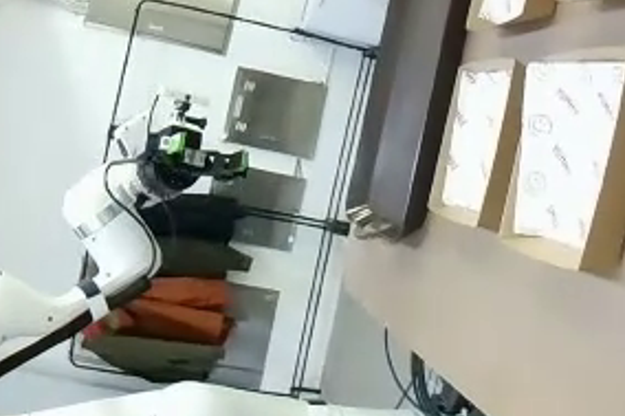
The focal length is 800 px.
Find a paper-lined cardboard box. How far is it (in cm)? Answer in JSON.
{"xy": [590, 102], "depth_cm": 51.9}
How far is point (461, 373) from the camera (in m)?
0.701
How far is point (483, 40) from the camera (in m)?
0.801
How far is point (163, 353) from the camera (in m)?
4.041
